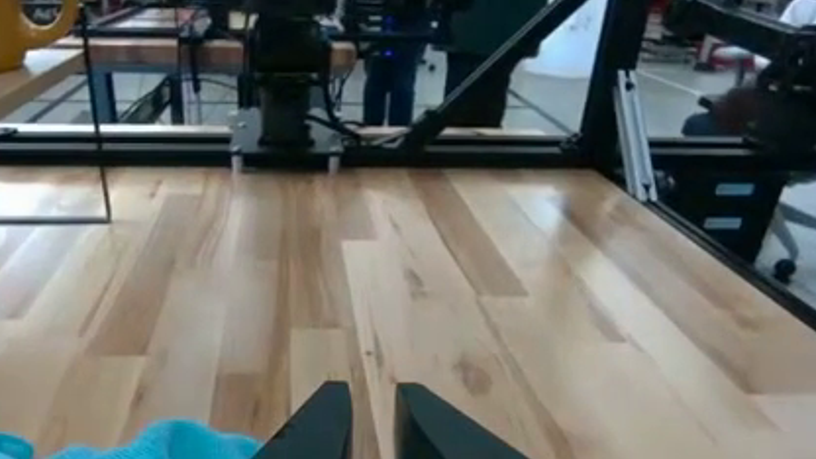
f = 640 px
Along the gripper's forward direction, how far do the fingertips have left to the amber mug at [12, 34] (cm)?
Around 35.2 cm to go.
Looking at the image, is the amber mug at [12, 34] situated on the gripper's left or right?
It's left for the amber mug at [12, 34].
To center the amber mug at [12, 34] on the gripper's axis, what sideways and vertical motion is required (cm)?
Shift 21.6 cm left and 8.1 cm up.
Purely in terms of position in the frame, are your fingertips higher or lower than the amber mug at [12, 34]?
The fingertips are lower in the frame.
